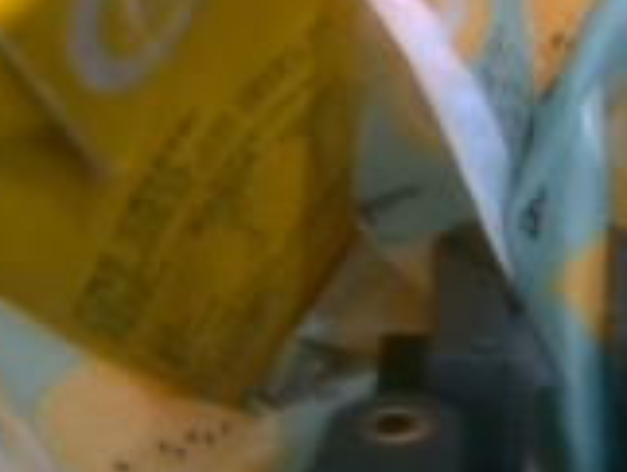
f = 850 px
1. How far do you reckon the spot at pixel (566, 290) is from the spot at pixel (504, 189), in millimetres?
15 millimetres
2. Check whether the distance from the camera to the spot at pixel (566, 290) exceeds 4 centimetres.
yes
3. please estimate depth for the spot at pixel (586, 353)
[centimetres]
8.2 centimetres
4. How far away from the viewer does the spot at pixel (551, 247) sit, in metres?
0.088 metres
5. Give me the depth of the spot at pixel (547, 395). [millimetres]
82 millimetres
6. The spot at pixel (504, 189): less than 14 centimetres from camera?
yes
